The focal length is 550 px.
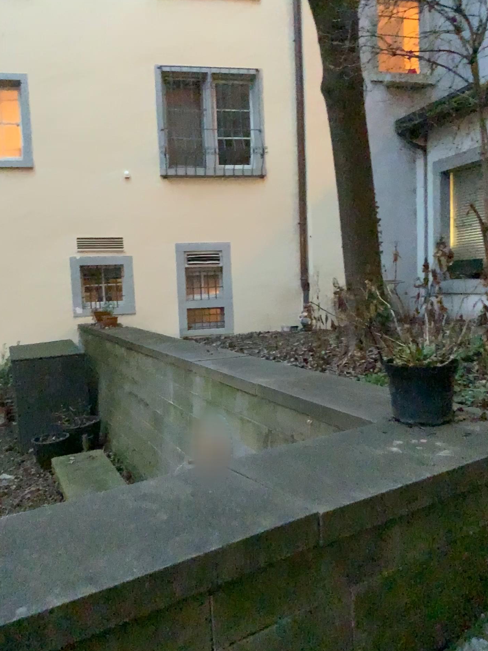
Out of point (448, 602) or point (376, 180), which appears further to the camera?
point (376, 180)

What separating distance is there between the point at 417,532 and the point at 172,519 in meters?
0.70

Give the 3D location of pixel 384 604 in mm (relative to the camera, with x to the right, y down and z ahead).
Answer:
(370, 736, 1453)

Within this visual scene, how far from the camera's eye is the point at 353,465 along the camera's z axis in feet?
5.27

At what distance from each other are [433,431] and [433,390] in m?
0.20

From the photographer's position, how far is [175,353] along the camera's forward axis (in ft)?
13.7

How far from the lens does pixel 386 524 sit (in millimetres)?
1456

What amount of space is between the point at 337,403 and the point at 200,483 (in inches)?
44.2

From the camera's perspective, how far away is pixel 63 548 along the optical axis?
1149 millimetres

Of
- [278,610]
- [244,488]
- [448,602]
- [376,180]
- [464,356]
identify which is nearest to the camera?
[278,610]

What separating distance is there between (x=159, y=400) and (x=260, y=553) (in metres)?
3.32

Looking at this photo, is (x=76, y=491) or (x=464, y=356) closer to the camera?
(x=464, y=356)

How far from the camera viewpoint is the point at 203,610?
1.15m

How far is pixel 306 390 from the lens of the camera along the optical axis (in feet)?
8.92

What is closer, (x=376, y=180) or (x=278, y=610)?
(x=278, y=610)

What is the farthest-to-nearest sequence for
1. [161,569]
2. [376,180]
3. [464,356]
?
[376,180] > [464,356] > [161,569]

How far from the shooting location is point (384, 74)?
161 inches

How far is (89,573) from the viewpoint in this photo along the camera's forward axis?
3.41 feet

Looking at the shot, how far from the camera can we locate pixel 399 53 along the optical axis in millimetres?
4046

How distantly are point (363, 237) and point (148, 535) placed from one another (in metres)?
3.98

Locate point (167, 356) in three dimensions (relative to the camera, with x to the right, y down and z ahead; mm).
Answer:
(-599, 242, 4275)

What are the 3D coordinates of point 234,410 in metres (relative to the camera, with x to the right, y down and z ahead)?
(-0.06, 0.50, 3.24)

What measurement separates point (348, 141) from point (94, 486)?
3.63 meters
